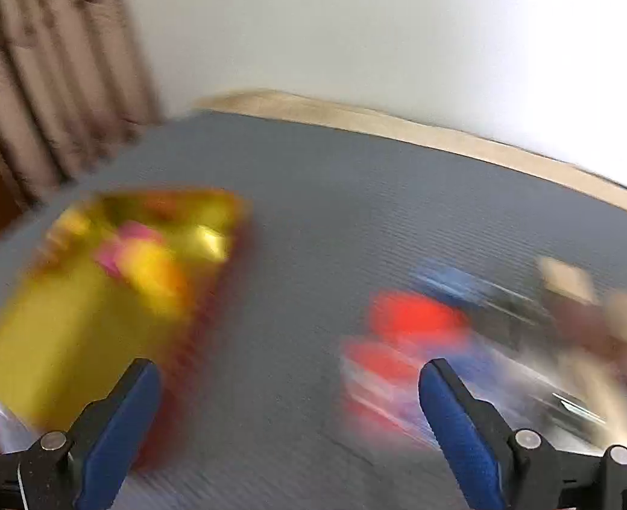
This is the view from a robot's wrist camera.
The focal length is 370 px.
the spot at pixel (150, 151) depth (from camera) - 0.51 metres
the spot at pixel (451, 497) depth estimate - 0.15 metres
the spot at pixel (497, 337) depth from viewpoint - 0.22 metres
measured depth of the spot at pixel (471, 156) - 0.39 metres
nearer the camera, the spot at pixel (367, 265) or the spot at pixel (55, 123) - the spot at pixel (367, 265)
